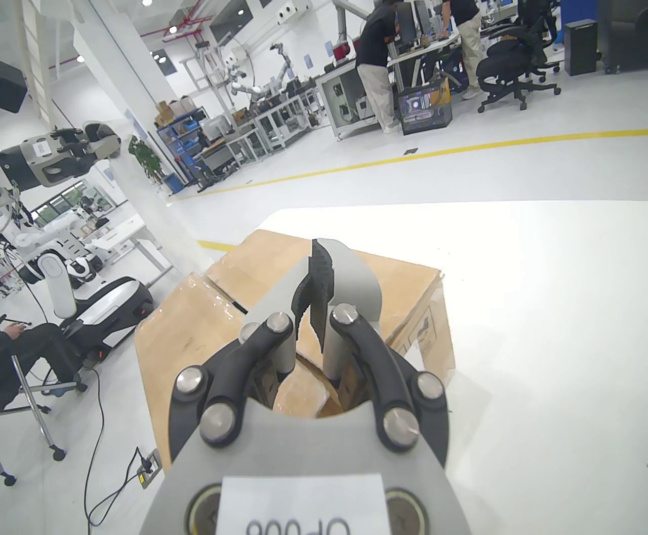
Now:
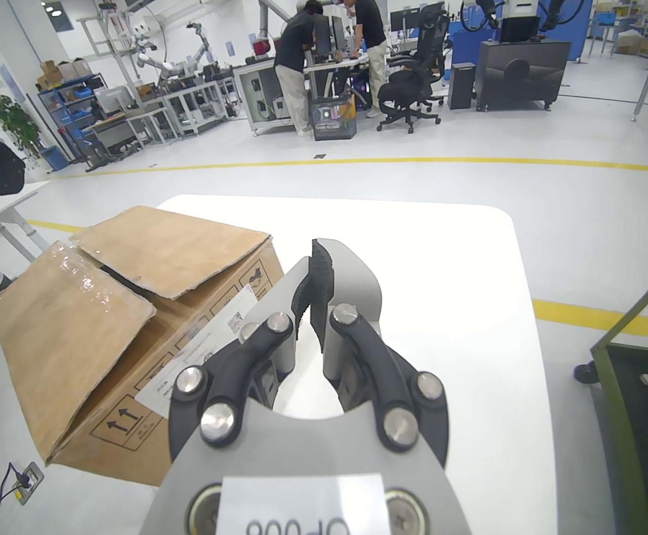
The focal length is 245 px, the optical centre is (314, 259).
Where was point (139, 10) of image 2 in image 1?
[229, 43]
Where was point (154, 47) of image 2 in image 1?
[243, 75]
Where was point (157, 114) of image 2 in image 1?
[250, 135]
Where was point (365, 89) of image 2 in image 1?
[458, 69]
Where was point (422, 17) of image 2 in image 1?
out of view
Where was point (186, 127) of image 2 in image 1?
[274, 143]
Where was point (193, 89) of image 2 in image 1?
[279, 106]
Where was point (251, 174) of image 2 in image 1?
[338, 179]
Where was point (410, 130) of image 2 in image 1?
[522, 107]
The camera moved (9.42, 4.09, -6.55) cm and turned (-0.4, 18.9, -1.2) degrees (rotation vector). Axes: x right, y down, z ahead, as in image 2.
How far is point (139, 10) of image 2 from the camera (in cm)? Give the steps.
Match in image 1: (229, 43)
Lens distortion: too large to triangulate
Depth by eye ≈ 471.3 cm
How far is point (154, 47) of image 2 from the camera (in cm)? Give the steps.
Match in image 1: (243, 75)
Lens distortion: too large to triangulate
Depth by eye ≈ 425.8 cm
